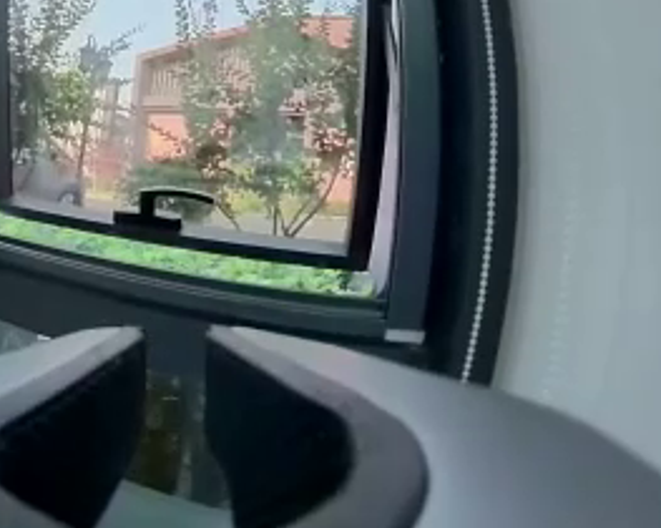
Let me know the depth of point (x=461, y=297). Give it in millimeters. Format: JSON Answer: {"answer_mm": 311}
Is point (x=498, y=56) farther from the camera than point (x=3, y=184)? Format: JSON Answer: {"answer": false}
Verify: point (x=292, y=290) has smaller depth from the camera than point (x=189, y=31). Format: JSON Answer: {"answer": true}
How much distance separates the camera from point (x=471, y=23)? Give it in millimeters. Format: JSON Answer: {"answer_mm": 276}
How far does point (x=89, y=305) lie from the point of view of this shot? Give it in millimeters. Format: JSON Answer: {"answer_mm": 332}
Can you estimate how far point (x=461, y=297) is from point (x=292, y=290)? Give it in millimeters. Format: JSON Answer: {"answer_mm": 138}
